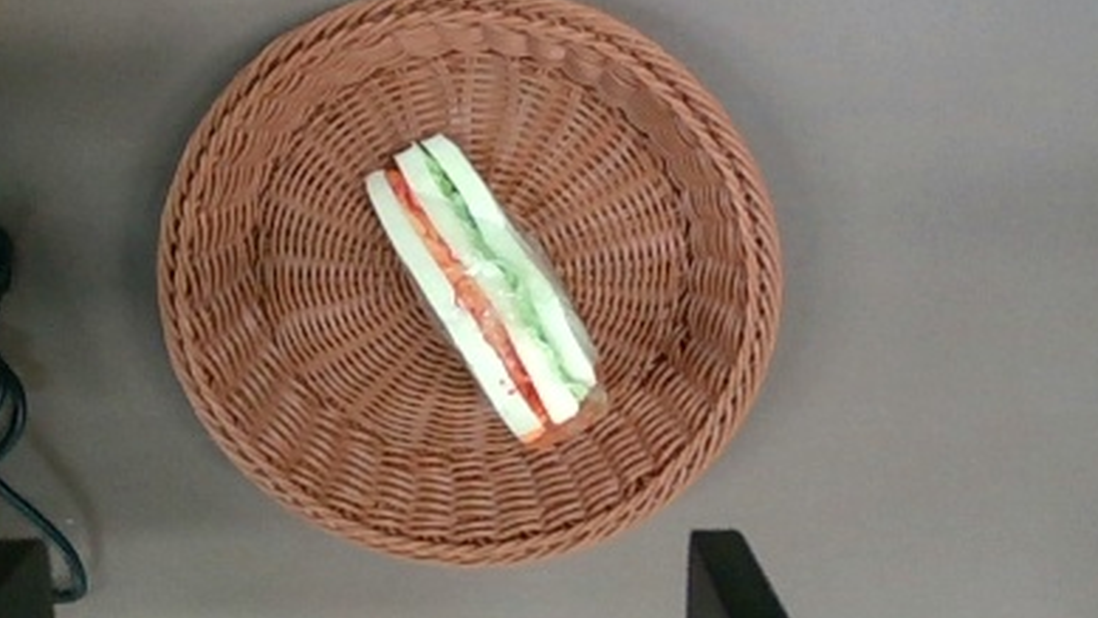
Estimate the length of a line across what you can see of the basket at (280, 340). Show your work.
Actual size ≈ 29.0 cm
Edge pixels: (159, 275), (780, 275)
Size in the image = 780 - 159 = 621 px
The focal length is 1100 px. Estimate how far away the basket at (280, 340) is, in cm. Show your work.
Distance from the camera = focal length * actual size / size in the image = 1100 * 29.0 / 621 = 51.4 cm
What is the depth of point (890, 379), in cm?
58.6
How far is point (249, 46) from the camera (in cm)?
53.6
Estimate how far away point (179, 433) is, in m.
0.598
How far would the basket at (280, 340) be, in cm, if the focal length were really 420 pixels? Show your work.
Distance from the camera = focal length * actual size / size in the image = 420 * 29.0 / 621 = 19.6 cm
